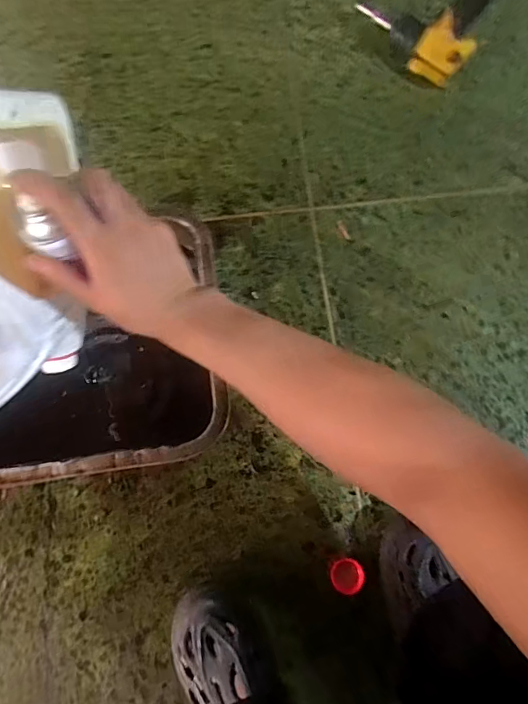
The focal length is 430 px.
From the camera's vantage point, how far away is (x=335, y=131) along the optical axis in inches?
30.95

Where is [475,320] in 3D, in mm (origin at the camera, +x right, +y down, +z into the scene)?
(346, -52, 711)

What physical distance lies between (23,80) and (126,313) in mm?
736

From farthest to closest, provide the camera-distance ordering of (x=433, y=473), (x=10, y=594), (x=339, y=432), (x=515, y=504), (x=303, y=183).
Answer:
1. (x=303, y=183)
2. (x=10, y=594)
3. (x=339, y=432)
4. (x=433, y=473)
5. (x=515, y=504)

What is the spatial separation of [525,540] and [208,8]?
1.016 m

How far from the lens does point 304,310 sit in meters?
0.718

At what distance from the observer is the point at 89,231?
0.331 m

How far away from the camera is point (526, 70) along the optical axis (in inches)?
33.51

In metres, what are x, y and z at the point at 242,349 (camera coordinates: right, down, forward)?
(-0.017, -0.002, 0.338)

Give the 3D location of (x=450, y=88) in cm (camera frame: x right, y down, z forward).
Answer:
(35.5, -50.1, 82.5)

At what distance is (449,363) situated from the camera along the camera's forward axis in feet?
2.280

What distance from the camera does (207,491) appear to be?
2.131 feet

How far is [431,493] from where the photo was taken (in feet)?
0.934

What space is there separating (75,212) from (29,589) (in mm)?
563

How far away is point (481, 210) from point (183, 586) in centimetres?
77.5

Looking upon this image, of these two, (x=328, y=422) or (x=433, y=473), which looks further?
(x=328, y=422)

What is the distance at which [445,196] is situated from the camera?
758 mm

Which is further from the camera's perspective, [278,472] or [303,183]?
[303,183]

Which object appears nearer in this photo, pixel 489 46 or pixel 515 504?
pixel 515 504

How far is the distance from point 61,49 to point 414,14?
26.63 inches

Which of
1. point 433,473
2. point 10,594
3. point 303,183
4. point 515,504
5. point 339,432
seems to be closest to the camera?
point 515,504

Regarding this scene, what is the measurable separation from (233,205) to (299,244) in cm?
13.6

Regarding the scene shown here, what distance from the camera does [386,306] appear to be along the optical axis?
0.722 m
